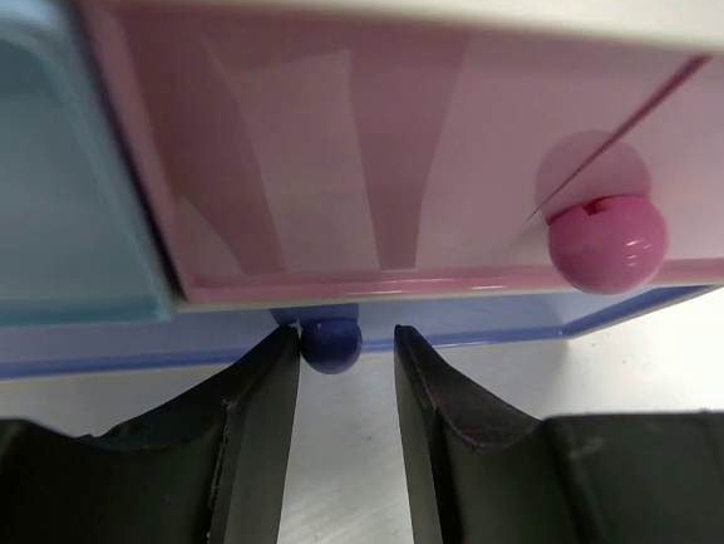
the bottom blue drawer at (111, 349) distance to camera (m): 0.150
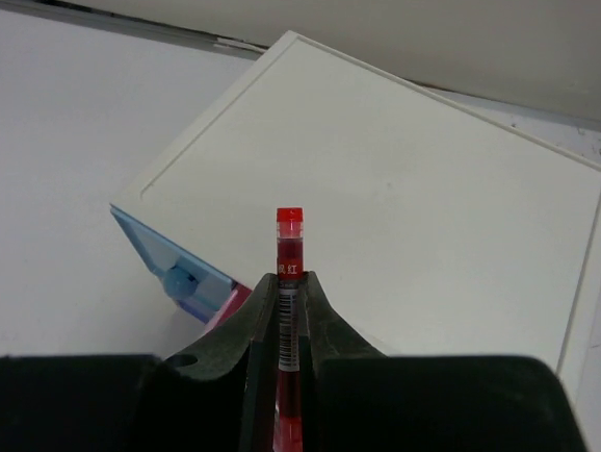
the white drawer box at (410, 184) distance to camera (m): 0.227
